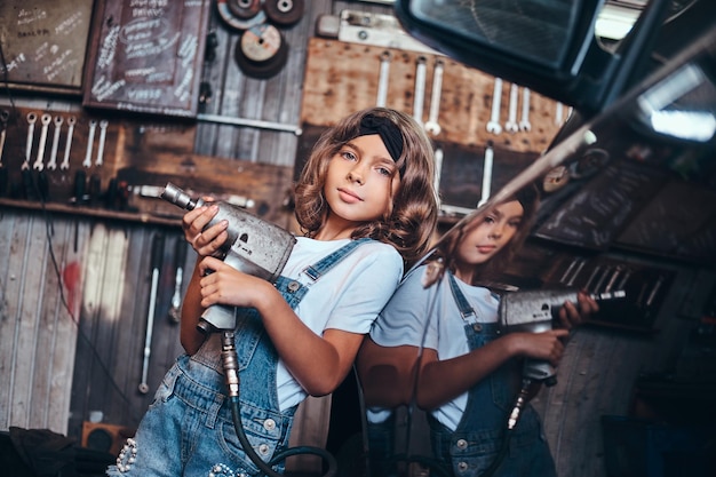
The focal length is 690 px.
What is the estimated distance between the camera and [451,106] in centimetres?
374

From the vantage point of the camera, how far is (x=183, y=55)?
3686 millimetres

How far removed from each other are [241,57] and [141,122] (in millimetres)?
656

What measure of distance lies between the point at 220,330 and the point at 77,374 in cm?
293

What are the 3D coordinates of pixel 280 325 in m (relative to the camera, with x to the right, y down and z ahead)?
(-0.13, 0.15, 1.18)

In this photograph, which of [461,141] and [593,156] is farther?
[461,141]

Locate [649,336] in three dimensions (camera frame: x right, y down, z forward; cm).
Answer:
(25, 8, 59)

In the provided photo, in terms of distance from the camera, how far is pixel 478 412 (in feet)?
2.23

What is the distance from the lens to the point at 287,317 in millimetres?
1194

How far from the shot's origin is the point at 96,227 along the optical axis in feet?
12.4

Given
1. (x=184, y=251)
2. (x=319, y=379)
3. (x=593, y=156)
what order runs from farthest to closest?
(x=184, y=251)
(x=319, y=379)
(x=593, y=156)

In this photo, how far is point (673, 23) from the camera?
0.68 metres

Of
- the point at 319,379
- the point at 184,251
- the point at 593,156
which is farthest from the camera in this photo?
the point at 184,251

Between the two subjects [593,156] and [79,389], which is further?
[79,389]

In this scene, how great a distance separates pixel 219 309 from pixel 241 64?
2.86 m

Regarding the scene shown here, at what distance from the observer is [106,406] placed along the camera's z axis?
3.74 metres

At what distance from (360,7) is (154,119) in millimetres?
1294

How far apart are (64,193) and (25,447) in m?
1.61

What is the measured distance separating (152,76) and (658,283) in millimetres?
3492

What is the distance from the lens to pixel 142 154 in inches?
148

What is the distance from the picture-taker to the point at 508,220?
0.74 m

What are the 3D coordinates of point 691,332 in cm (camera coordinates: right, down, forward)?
(27, 8, 57)

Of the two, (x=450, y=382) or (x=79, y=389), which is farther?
(x=79, y=389)
